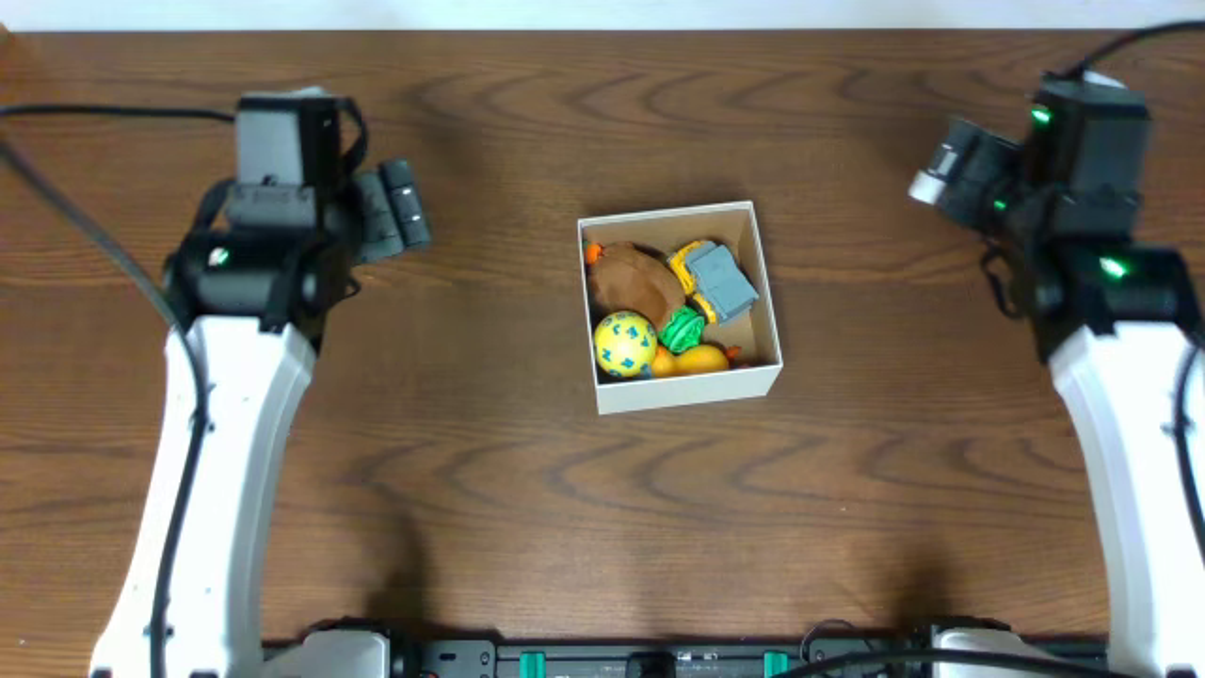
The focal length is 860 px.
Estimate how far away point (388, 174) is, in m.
0.65
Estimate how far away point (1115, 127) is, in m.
0.49
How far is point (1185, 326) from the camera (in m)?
0.47
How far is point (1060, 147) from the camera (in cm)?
52.0
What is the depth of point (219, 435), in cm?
42.6
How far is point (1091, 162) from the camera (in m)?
0.50
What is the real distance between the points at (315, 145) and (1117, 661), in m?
0.52
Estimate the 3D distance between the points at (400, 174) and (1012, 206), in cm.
44.4
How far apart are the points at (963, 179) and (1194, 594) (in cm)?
33.4
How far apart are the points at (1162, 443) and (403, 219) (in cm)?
51.2
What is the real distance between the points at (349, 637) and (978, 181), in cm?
59.7
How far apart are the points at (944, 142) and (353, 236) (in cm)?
44.0
